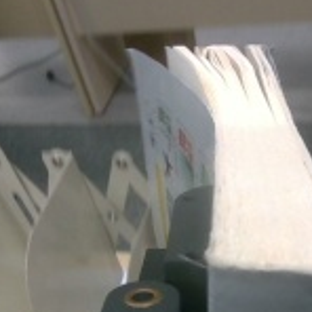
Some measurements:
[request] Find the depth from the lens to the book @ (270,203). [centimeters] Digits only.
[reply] 7.7
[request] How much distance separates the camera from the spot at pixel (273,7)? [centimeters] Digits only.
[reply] 139.6
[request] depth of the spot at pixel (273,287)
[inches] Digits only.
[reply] 2.5
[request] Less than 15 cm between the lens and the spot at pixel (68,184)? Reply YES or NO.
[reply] NO
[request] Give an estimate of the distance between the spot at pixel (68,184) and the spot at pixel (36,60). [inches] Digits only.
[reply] 81.5
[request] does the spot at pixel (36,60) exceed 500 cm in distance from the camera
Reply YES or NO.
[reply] NO
